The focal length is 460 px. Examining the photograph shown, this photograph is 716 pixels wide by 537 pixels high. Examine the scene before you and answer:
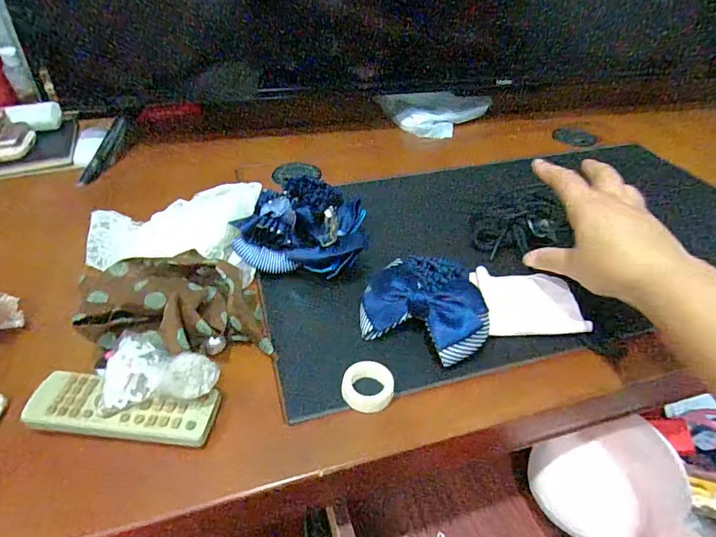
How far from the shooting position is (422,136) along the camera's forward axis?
688 millimetres

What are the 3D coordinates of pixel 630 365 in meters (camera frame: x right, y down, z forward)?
(0.214, 0.076, 0.359)

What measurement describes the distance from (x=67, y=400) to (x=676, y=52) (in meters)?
1.012

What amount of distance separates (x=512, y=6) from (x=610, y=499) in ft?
2.729

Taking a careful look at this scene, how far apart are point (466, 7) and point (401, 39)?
0.132m

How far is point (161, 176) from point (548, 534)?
0.641 m

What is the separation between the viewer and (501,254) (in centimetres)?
45.3

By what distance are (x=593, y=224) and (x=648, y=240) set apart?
0.135ft

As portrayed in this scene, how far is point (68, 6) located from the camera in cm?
56.0

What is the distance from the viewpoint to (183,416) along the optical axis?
0.300 metres

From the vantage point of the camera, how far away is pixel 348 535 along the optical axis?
1.153 ft

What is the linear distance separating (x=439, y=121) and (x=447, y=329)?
1.485ft

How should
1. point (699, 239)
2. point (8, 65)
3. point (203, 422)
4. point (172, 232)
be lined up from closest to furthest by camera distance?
point (203, 422) < point (172, 232) < point (699, 239) < point (8, 65)

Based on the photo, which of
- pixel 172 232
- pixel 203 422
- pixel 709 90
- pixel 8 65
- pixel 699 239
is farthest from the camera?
pixel 709 90

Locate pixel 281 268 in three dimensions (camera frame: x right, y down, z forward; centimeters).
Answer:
(-7.2, 0.0, 43.0)

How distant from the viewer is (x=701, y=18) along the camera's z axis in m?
0.757

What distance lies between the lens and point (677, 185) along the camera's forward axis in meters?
0.625

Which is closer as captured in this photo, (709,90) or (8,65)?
(8,65)

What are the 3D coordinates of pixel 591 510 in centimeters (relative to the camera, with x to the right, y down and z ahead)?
(19.7, 20.5, 38.6)

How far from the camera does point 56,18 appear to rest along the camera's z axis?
0.561 meters

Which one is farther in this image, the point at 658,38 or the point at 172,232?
the point at 658,38

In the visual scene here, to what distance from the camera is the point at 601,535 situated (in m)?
0.375
